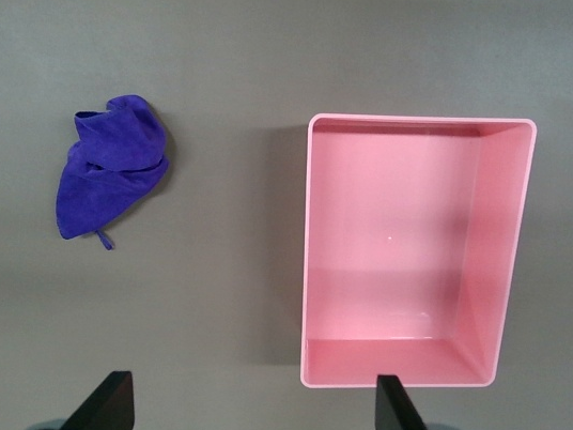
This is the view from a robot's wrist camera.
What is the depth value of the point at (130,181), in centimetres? I'd say 49.9 cm.
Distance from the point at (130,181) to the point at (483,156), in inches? Best guess: 17.3 in.
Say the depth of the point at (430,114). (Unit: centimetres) The depth is 52.3 cm.
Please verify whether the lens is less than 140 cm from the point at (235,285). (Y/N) Y.
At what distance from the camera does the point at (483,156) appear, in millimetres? Its depth is about 525 mm.
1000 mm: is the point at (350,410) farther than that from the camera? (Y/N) N.
